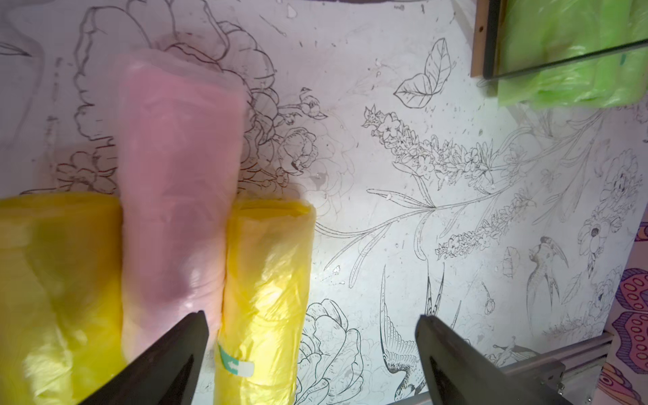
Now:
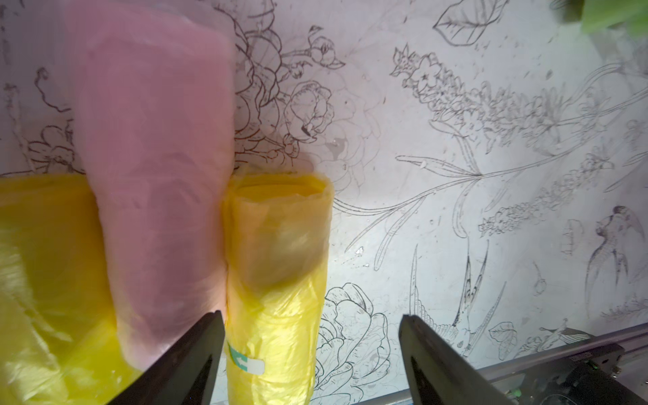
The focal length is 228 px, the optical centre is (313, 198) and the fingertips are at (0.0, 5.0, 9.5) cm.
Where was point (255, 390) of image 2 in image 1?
[243, 393]
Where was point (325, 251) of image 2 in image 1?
[308, 265]
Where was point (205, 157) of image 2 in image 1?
[219, 184]
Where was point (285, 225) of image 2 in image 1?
[279, 240]
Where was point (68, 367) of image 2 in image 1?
[77, 365]
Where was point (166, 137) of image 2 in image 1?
[193, 168]
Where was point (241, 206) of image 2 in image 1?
[244, 223]
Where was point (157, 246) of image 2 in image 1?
[173, 254]
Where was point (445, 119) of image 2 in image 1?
[404, 162]
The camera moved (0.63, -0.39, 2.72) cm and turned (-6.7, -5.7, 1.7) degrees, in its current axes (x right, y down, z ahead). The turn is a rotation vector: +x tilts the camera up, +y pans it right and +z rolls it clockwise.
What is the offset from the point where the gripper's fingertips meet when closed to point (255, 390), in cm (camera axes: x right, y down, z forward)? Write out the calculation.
Match in image 1: (243, 393)
Lens distortion: small
With the camera's turn undone = (243, 393) rotated by (6.7, 5.7, -1.7) degrees = (277, 349)
Shift in y = 349 - 390 = -41 px
Pixels from centre = 349 - 198 = 151 px
Depth = (focal length * move down - pixels from centre * move ahead) / shift = (228 * (-0.39) - 151 * 2.72) / (-41) = (-88.92 - 410.72) / (-41) = -499.64 / (-41) = 12.2 cm
Right of the camera ~ -3.1 cm
Down from the camera ~ 9.7 cm
From the fingertips = (right, down, depth) - fingertips = (-3.1, 9.7, 12.2) - (0.0, 5.0, 9.5) = (-3.1, 4.7, 2.7) cm
Between the fingers? no
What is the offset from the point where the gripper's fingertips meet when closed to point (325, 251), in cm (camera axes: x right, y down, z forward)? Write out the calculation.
Match in image 1: (308, 265)
Lens distortion: small, but non-square pixels can throw off triangulation
Depth by eye ~ 11.4 cm
Right of the camera ~ 0.6 cm
Down from the camera ~ 2.5 cm
From the fingertips = (right, down, depth) - fingertips = (0.6, 2.5, 11.4) - (0.0, 5.0, 9.5) = (0.6, -2.5, 1.9) cm
Between the fingers? no
